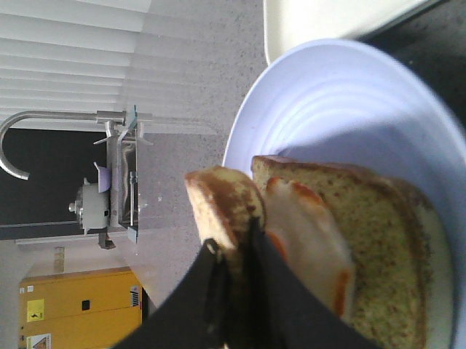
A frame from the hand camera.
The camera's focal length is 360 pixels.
To centre the plate at (336, 101) in the shot, which way should the camera pan, right or left?
Answer: right
With pixel x increasing to the right, is the image centre's x minus the bread at (379, 219)'s x-coordinate positive or negative?
Answer: negative
To get the bread at (379, 219) out of the picture by the longest sideways route, do I slide it right or left?
Answer: left
If the camera had to face away from the plate at (336, 101), which way would it rotate, right or left?
Answer: left
